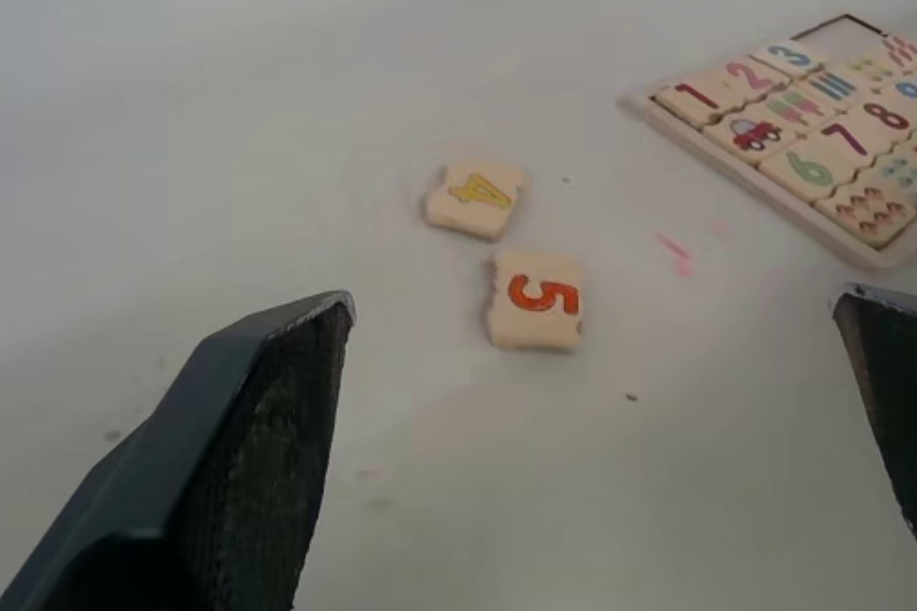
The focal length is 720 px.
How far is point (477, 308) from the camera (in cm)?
21.4
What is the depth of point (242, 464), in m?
0.065
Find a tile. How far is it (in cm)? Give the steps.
Location: (537, 288)
Edge pixels: (492, 298), (583, 301)
Apparent size = √((583 − 492)² + (301 − 298)²) = 91 px
Actual size ≈ 2.7 cm
Depth = focal length × actual size / apparent size = 720 × 2.7 / 91 = 21.4 cm
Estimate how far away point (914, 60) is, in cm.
38.2
